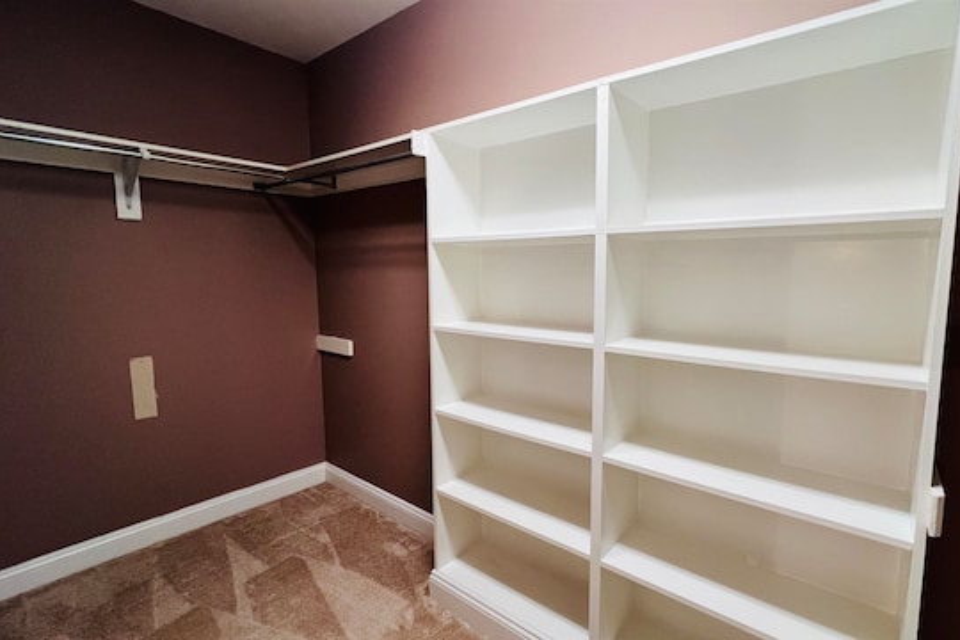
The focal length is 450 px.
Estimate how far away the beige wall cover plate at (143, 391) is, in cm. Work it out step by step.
Edges: (141, 356), (147, 419)
True size ≈ 31.8 cm
Size in the image = sqrt((147 - 141)^2 + (419 - 356)^2) = 63 px
Distance from the camera = focal length * true size / size in the image = 450 * 31.8 / 63 = 227.1 cm
